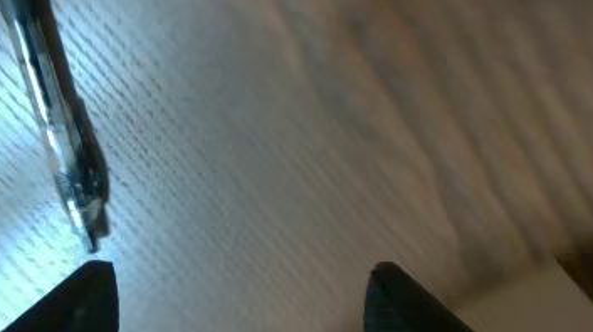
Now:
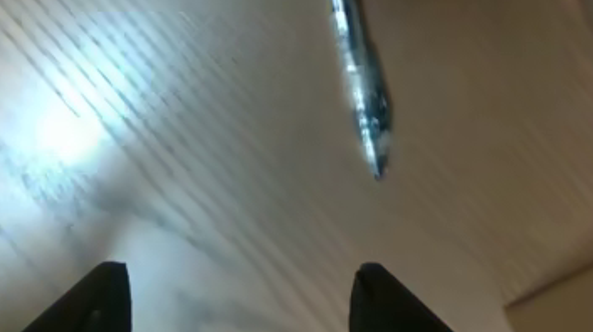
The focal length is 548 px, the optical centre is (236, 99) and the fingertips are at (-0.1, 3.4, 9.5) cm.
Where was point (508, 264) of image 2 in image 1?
out of view
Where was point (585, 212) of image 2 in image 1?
[329, 301]
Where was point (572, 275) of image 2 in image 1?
out of view
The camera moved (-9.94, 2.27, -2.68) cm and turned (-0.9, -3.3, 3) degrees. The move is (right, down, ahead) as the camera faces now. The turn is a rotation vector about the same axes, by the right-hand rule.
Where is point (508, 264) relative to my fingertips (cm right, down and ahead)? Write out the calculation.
Same point in image 1: out of view, so can't triangulate
Estimated depth ~ 24.6 cm
Right of the camera = (x - centre x) * depth / focal length = (508 - 236) * 24.6 / 548 = 12.2 cm
Down from the camera = (y - centre y) * depth / focal length = (264 - 99) * 24.6 / 548 = 7.4 cm
Offset = (right, down, depth) - fingertips = (12.2, 7.4, 24.6) - (-0.1, 3.4, 9.5) = (12.3, 4.0, 15.1) cm
Would closing now pinch that exact spot? no
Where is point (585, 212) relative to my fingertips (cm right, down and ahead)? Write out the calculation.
Same point in image 1: (329, 301)
Lens distortion: small
Corrected for the turn = (329, 301) rotated by (0.9, 3.3, -3) degrees = (372, 288)
Shift in x = 372 - 585 = -213 px
Pixels from centre = 372 - 236 = 136 px
Depth = (focal length * move right - pixels from centre * move ahead) / shift = (548 * (-9.94) - 136 * (-2.68)) / (-213) = (-5447.12 - (-364.48)) / (-213) = -5082.64 / (-213) = 23.9 cm
Right of the camera ~ 15.4 cm
Down from the camera ~ 5.0 cm
Offset = (right, down, depth) - fingertips = (15.4, 5.0, 23.9) - (-0.1, 3.4, 9.5) = (15.5, 1.6, 14.4) cm
Would closing now pinch that exact spot? no
